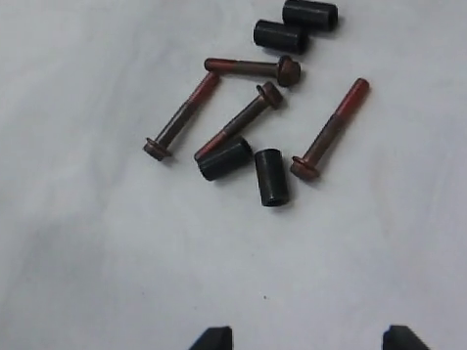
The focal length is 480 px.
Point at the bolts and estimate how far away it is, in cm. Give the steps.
Pixel: (328, 130)
Edge pixels: (299, 177), (359, 78)
Span in pixels = sqrt((359 - 299)**2 + (177 - 78)**2) = 116 px
Physical span ~ 7.2 cm
Distance = focal length * physical span / span in pixels = 480 * 7.2 / 116 = 29.8 cm
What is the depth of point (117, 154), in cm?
36.0
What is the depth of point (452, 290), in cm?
26.2
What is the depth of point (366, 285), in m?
0.279
